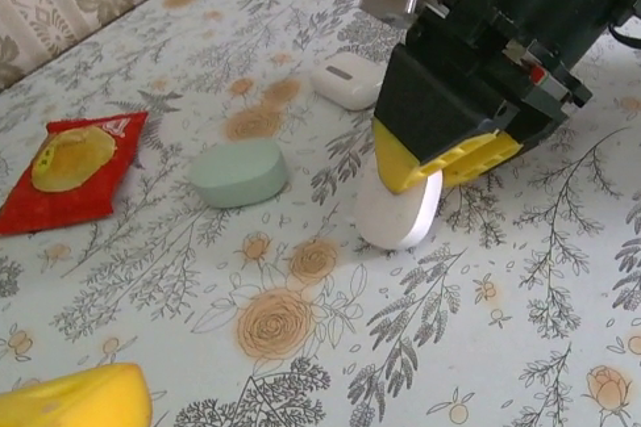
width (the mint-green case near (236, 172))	6 centimetres
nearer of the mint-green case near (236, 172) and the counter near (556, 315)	The counter
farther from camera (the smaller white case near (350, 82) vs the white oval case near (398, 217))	The smaller white case
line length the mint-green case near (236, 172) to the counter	20 centimetres
